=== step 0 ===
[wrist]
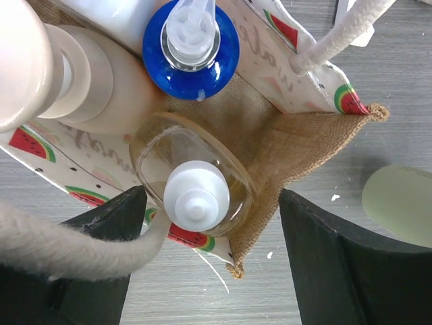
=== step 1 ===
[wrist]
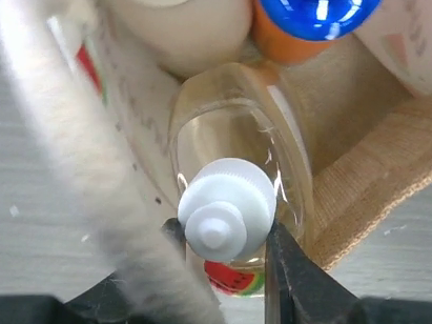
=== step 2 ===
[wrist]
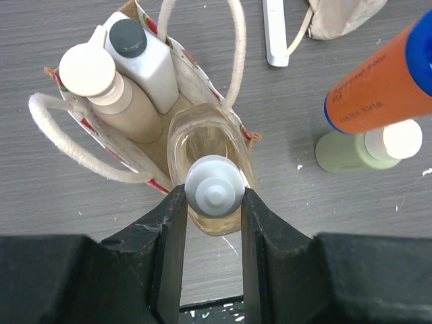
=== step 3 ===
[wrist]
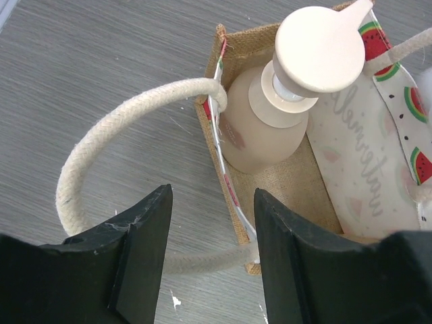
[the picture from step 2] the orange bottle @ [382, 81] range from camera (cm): 16
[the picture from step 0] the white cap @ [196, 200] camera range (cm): 11
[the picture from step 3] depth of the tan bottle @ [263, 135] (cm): 21
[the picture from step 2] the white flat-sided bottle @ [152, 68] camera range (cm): 28
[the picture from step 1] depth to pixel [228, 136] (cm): 17
